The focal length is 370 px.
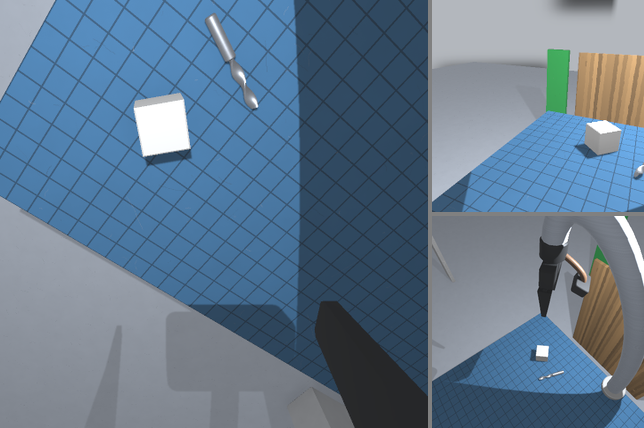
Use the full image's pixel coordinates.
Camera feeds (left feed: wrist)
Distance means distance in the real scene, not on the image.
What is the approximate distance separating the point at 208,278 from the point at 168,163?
17.9 cm

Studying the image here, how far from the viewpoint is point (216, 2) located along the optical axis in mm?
379

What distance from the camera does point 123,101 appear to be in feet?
1.323

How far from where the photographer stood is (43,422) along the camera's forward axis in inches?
60.77

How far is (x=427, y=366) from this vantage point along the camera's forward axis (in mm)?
670

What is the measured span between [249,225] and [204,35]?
0.779 feet

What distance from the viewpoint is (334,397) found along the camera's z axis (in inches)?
67.91

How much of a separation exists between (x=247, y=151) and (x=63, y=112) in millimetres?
218

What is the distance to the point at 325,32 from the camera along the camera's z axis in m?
0.411

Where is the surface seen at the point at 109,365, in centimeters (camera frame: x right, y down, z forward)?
(-42.3, 61.0, 145.4)

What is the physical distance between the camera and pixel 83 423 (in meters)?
1.581

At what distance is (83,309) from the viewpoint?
1318 mm

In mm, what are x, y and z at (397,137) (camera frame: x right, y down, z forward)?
(217, -93, 478)

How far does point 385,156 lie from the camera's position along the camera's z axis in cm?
48.7

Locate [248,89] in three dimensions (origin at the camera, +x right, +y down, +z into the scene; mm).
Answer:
(36, -136, 414)
